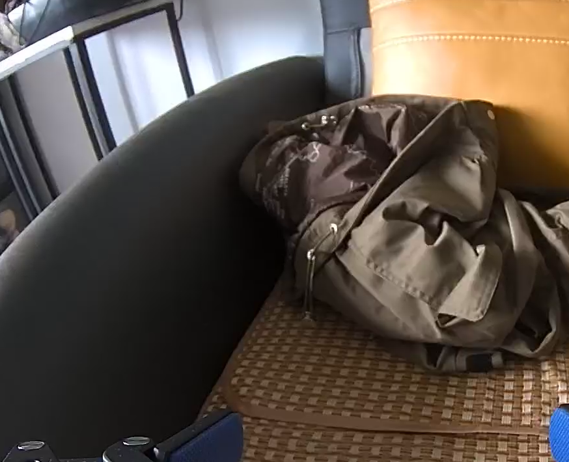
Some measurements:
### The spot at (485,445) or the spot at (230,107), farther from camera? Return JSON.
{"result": "spot at (230,107)"}

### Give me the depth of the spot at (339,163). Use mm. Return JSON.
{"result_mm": 594}

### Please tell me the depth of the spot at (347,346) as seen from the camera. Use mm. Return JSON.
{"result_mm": 523}

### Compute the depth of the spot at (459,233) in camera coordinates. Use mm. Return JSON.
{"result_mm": 461}

